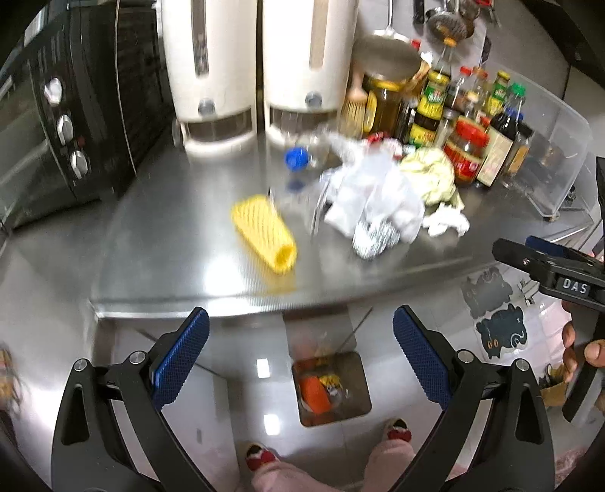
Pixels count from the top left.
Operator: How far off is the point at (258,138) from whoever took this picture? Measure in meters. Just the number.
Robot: 0.418
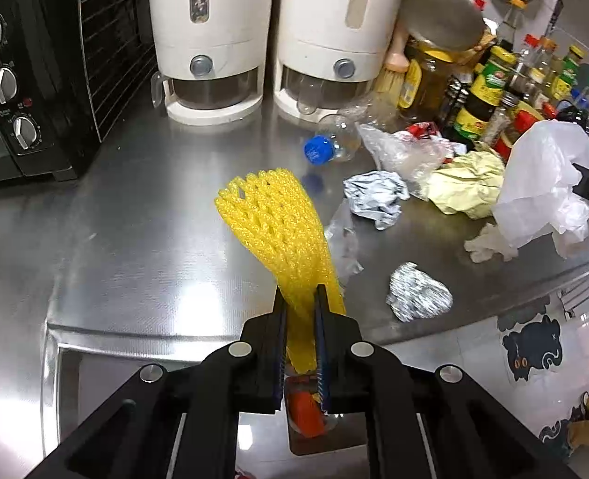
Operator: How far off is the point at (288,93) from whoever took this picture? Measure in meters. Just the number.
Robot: 0.380
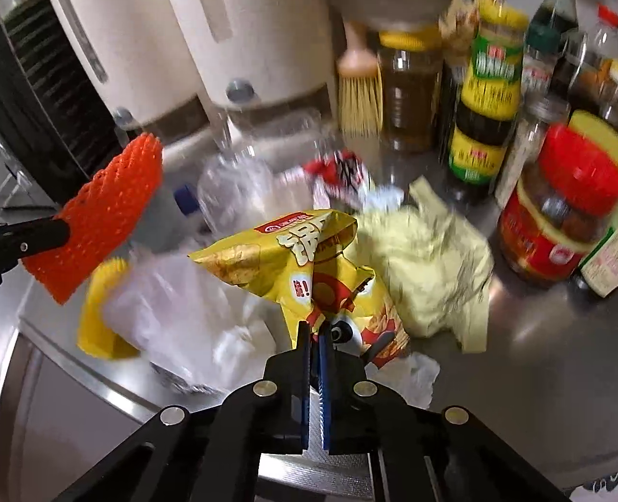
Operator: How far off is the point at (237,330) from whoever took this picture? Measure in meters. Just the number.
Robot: 0.151
